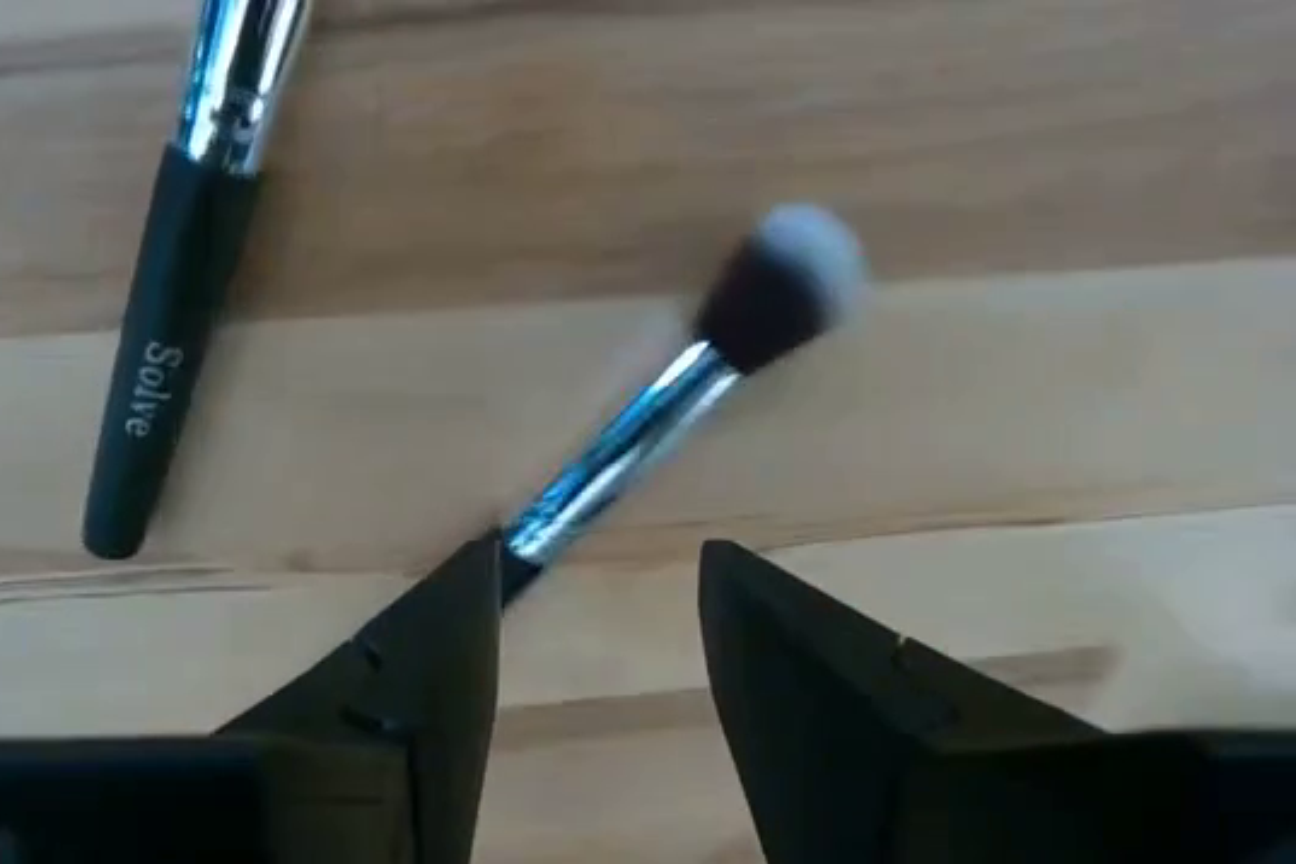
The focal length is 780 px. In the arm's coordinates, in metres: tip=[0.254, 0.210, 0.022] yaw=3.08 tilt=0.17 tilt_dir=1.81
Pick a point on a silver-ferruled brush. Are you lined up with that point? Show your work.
Silver-ferruled brush: at (717, 339)
Where the gripper would land: (588, 446)
Error right in the image ≈ 0.021 m
Error up in the image ≈ 0.019 m
Image right, in the arm's axes = (cos(yaw), sin(yaw)) = (cos(3.08), sin(3.08)) = (-0.998, 0.062)
Image up, in the arm's axes = (-sin(yaw), cos(yaw)) = (-0.062, -0.998)
Move = error right * image right + error up * image up = 0.021 * (-0.998, 0.062) + 0.019 * (-0.062, -0.998) = (-0.022, -0.018) m
Goal = tip + move = (0.254, 0.210) + (-0.022, -0.018) = (0.232, 0.192) m
Distance to move = sqrt((-0.022)^2 + (-0.018)^2) = 0.028 m
Lined up (within 0.02 m)? 0.028 >= 0.02, so no
